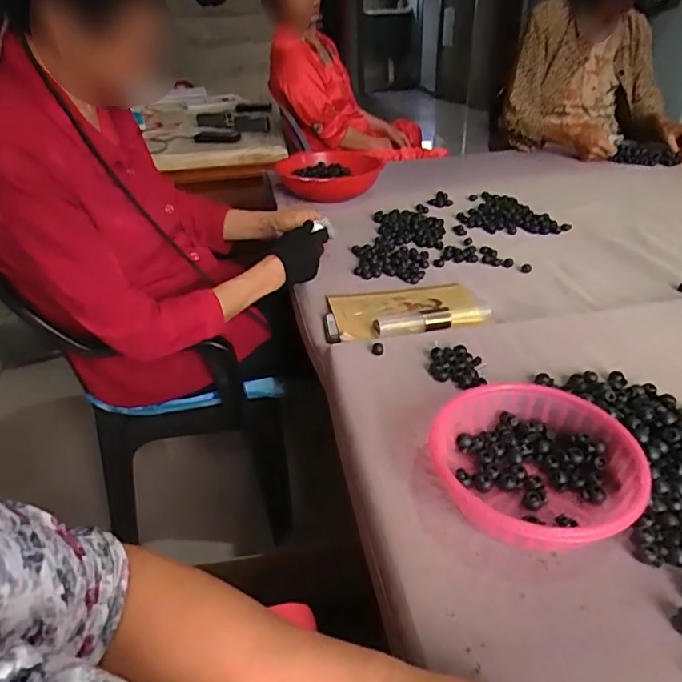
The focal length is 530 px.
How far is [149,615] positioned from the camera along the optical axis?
1.037 ft

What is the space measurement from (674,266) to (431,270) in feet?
1.399

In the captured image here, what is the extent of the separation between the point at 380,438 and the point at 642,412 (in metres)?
0.252

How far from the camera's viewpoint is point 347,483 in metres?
0.504

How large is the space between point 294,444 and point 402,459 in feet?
2.242

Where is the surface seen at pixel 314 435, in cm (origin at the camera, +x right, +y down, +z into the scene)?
(-5.7, 20.5, 114.7)

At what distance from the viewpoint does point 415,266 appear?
0.884m

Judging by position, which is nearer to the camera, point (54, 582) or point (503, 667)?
point (54, 582)

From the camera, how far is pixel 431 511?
0.451 m

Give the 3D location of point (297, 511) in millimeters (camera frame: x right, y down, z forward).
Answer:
(-98, 383, 1184)

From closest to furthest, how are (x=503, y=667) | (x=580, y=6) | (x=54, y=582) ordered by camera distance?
(x=54, y=582) < (x=503, y=667) < (x=580, y=6)

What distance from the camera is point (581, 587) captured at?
0.395 m

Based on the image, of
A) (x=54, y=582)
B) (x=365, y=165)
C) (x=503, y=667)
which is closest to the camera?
(x=54, y=582)

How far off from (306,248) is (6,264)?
16.67 inches

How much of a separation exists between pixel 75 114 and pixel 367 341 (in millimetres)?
457

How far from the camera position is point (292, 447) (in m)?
1.161

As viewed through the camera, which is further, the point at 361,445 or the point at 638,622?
the point at 361,445

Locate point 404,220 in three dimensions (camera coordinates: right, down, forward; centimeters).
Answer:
(12.6, -23.8, 103.7)

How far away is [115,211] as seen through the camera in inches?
26.90

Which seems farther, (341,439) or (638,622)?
(341,439)

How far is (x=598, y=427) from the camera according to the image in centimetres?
47.5

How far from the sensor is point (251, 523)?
1213 mm

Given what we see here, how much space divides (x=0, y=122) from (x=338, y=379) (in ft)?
1.737
